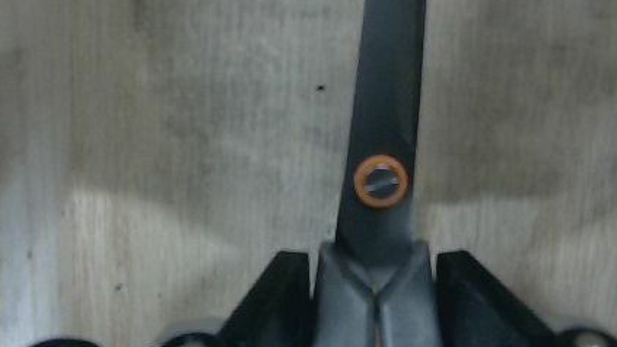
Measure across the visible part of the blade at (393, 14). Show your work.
True span ≈ 1.2 cm
Edges: (363, 13), (423, 16)
Apparent span = √((423 − 363)² + (16 − 13)²) = 60 px
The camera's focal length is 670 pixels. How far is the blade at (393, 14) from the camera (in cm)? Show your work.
Depth = focal length × true span ÷ apparent span = 670 × 1.2 ÷ 60 = 13.4 cm
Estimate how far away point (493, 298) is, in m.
0.118
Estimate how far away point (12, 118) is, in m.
0.132
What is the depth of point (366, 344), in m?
0.133
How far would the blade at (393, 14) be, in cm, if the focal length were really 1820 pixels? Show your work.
Depth = focal length × true span ÷ apparent span = 1820 × 1.2 ÷ 60 = 36.4 cm
